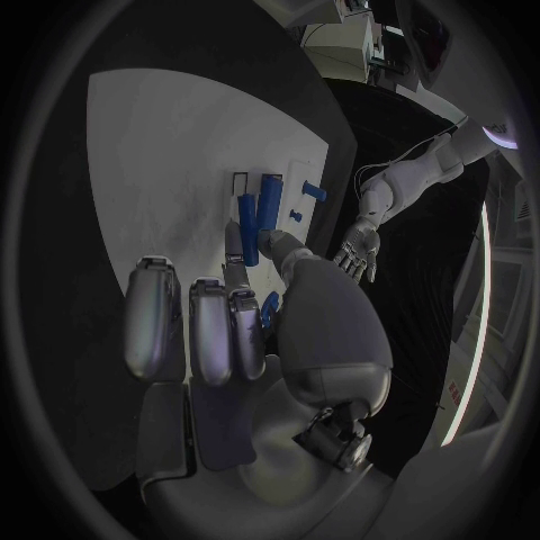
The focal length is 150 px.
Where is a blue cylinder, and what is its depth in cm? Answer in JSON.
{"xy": [270, 186], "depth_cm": 16.8}
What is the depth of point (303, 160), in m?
0.246
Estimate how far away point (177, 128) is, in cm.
8.8
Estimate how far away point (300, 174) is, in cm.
25.7
